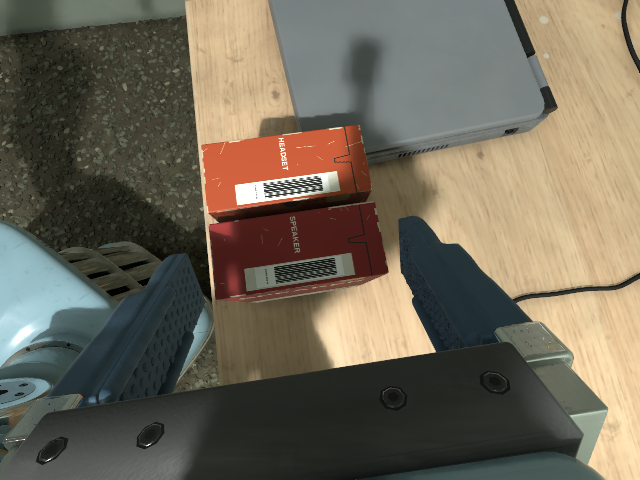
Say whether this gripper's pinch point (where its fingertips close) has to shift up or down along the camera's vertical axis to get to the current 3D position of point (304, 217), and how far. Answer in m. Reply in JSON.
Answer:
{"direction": "up", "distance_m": 0.022}

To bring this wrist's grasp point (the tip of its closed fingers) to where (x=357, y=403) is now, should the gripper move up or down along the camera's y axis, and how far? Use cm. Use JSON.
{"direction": "down", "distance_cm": 1.9}

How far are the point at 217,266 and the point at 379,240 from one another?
0.09m

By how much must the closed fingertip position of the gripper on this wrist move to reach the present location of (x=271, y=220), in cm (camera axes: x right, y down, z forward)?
(-1.5, -2.0, 2.1)

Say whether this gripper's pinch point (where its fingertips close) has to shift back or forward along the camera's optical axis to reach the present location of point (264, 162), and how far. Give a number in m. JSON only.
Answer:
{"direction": "forward", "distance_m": 0.028}

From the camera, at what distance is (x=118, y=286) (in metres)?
0.81

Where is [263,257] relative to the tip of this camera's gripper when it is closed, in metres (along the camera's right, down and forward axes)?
(-0.019, -0.001, 0.017)

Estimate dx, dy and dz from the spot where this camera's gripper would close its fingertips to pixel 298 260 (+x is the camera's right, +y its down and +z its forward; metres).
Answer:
(-0.001, 0.001, 0.017)

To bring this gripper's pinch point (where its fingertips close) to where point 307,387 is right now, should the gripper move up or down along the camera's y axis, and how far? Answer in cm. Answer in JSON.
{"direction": "down", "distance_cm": 1.8}

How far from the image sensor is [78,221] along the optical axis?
46.55 inches

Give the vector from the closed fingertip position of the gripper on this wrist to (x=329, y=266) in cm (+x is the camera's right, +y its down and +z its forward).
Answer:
(1.5, 0.4, 1.7)

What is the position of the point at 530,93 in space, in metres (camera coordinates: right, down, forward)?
(0.184, -0.128, 0.288)

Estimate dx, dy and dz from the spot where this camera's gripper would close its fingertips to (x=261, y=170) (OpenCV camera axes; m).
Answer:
(-0.022, -0.048, 0.027)

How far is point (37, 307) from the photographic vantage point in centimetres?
61.8

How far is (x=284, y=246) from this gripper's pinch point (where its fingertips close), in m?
0.02

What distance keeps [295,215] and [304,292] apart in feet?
0.26

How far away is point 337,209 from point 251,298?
0.08 m

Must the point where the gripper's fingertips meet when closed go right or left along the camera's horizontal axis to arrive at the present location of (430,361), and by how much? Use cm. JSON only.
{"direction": "right", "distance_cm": 3.2}

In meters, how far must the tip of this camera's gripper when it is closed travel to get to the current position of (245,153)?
0.07

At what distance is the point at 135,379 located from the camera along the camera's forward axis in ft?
0.32
